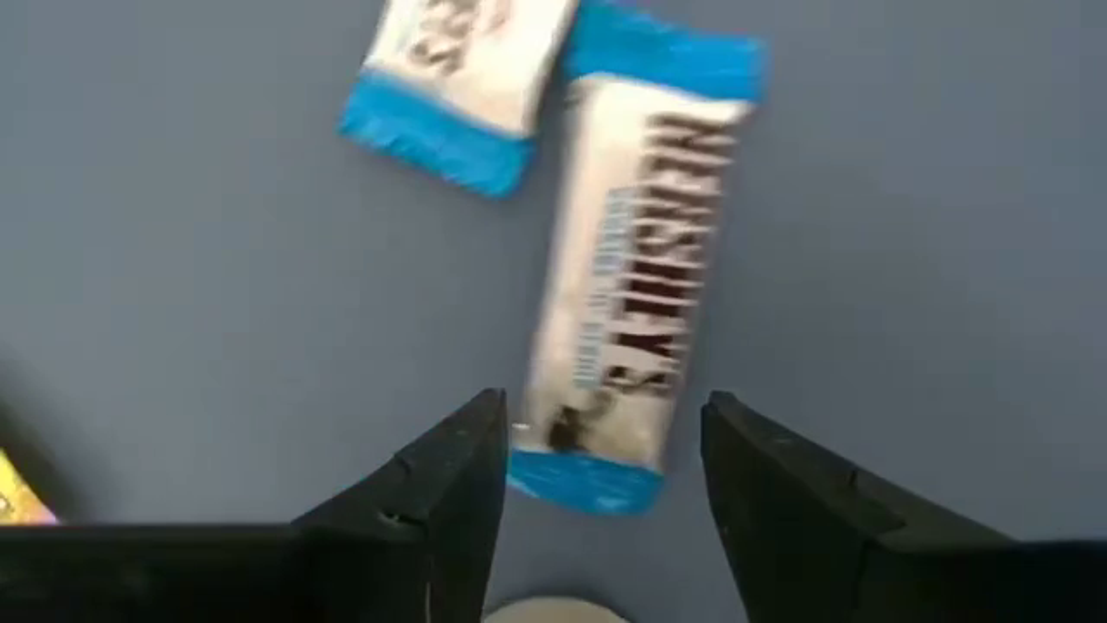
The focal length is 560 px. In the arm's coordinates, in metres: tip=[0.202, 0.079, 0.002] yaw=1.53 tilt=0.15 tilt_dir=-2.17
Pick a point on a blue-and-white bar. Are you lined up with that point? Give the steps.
Blue-and-white bar: pixel (639, 312)
Where the gripper would land: (611, 410)
Error right in the image ≈ 0.004 m
Error up in the image ≈ 0.020 m
Image right, in the arm's axes = (cos(yaw), sin(yaw)) = (cos(1.53), sin(1.53)) = (0.041, 0.999)
Image up, in the arm's axes = (-sin(yaw), cos(yaw)) = (-0.999, 0.041)
Move = error right · image right + error up · image up = 0.004 · (0.041, 0.999) + 0.020 · (-0.999, 0.041) = (-0.020, 0.005) m
Target = tip + move = (0.202, 0.079) + (-0.020, 0.005) = (0.182, 0.084) m
Length of the move = √((-0.020)² + 0.005²) = 0.021 m
Lined up (within 0.02 m)? 0.021 ≥ 0.02, so no
